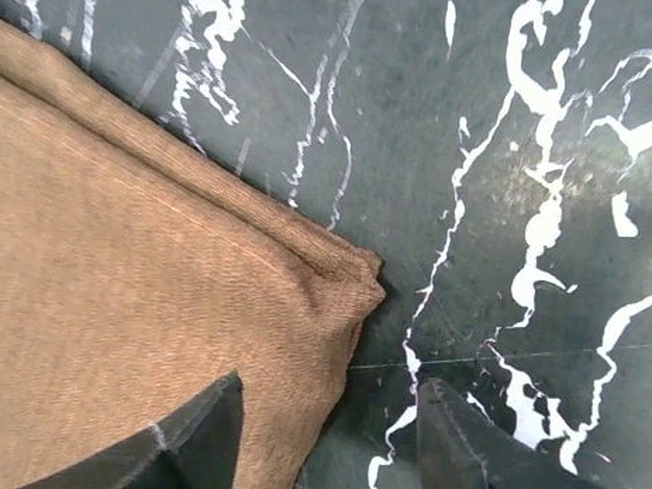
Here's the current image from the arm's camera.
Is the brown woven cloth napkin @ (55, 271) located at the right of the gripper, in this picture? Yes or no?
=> no
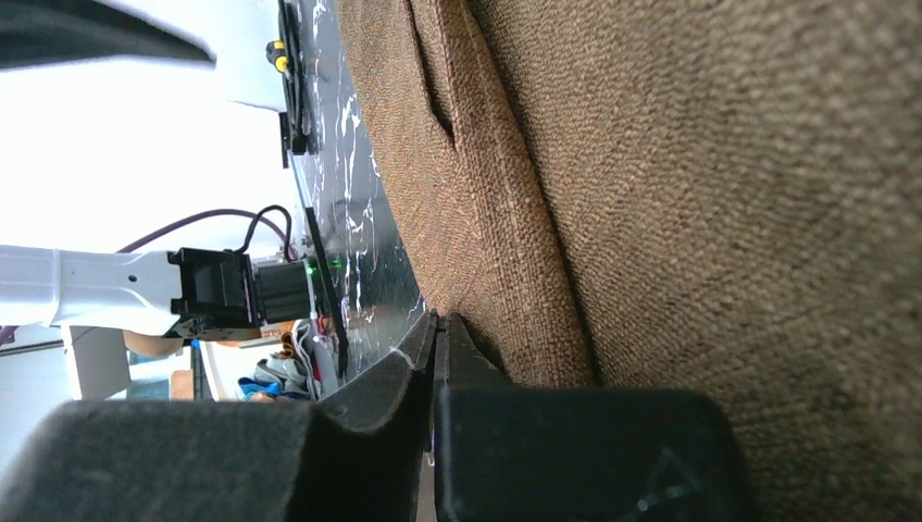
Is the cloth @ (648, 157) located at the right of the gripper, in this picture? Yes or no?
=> yes
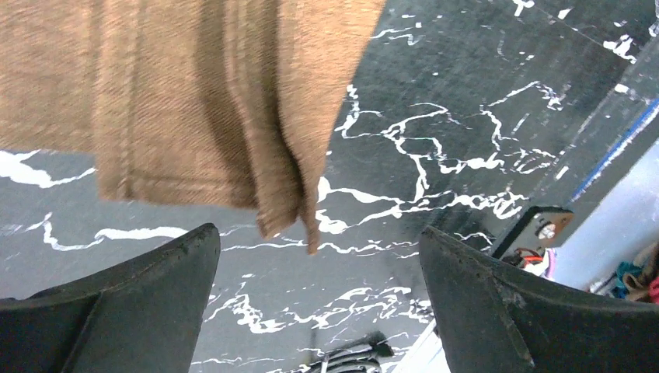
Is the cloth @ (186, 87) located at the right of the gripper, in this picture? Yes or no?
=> no
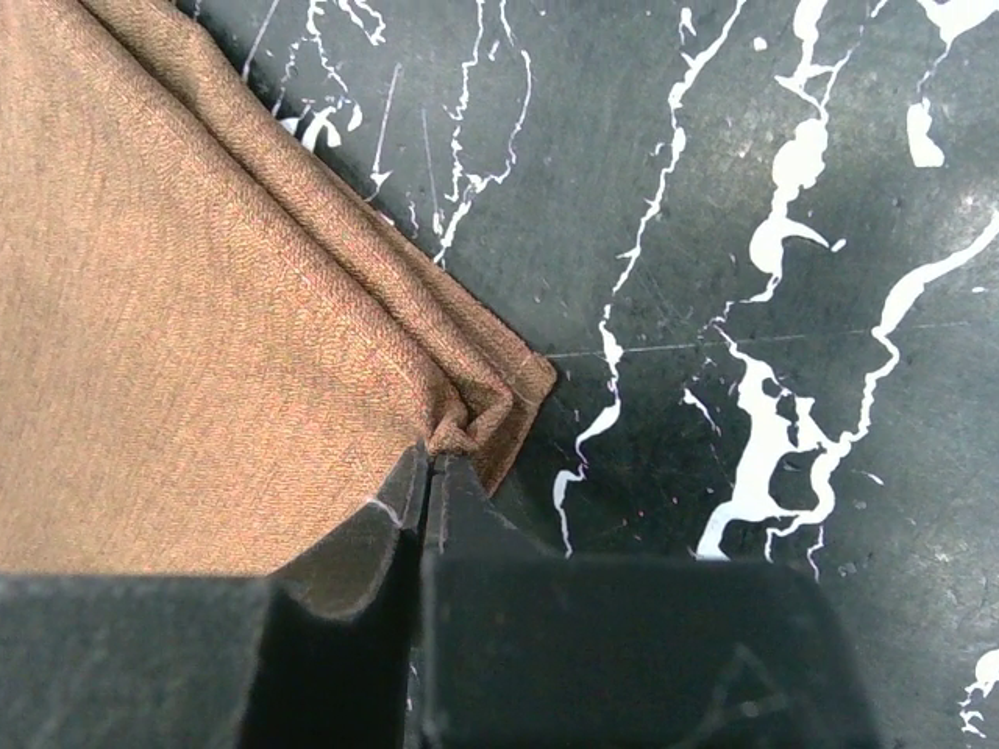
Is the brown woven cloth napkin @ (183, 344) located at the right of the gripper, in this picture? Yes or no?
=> no
